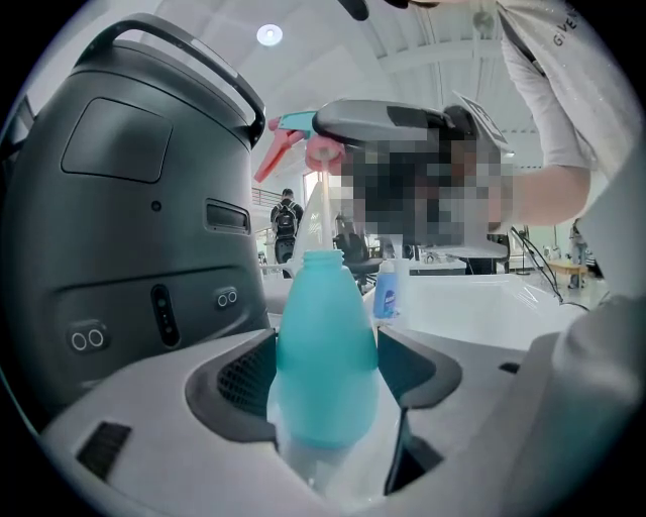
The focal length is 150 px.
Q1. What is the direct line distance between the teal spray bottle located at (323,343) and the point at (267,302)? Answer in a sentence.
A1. The distance from the teal spray bottle located at (323,343) to the point at (267,302) is 58.9 centimetres.

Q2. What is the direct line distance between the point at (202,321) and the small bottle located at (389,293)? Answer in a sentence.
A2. The distance from the point at (202,321) to the small bottle located at (389,293) is 33.7 centimetres.

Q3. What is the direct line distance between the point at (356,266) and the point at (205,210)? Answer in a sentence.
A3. The distance from the point at (356,266) to the point at (205,210) is 134.4 centimetres.

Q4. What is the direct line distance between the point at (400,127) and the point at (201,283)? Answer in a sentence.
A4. The distance from the point at (400,127) to the point at (201,283) is 30.9 centimetres.

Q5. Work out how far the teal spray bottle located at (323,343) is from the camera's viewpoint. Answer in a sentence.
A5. The camera's distance to the teal spray bottle located at (323,343) comes out to 7.1 centimetres.

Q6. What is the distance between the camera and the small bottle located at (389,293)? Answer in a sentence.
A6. From the lens, the small bottle located at (389,293) is about 27.9 centimetres away.

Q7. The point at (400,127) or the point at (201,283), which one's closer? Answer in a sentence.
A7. Comparing how far the point at (201,283) and the point at (400,127) are from the camera, the nearer is the point at (400,127).

